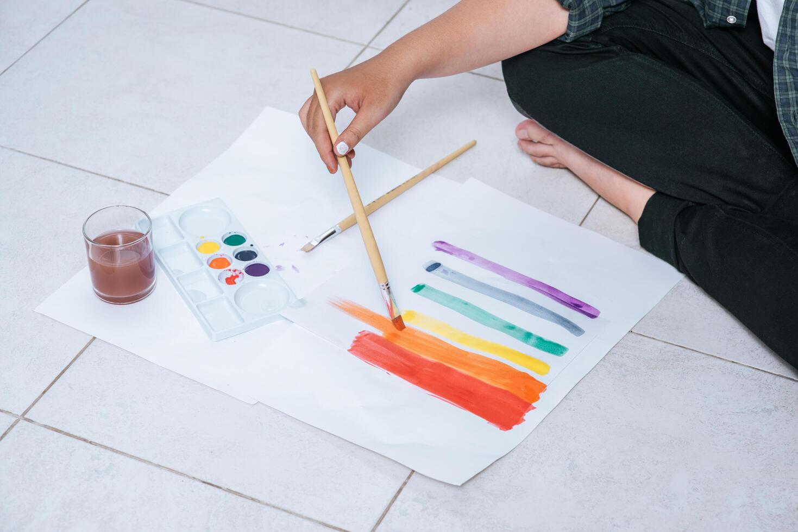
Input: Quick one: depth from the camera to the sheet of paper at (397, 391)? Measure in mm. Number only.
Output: 1081
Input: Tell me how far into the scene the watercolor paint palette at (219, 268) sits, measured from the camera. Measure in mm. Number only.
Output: 1178
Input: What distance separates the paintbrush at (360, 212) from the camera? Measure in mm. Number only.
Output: 1106
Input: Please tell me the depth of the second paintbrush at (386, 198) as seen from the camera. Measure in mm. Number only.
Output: 1259
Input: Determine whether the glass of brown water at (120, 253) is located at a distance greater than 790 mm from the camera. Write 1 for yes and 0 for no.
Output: 1
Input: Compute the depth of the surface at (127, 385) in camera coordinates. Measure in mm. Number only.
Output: 1085
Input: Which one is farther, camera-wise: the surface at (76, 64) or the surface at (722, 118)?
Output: surface at (76, 64)
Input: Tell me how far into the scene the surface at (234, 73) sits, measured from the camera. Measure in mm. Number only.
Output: 1458
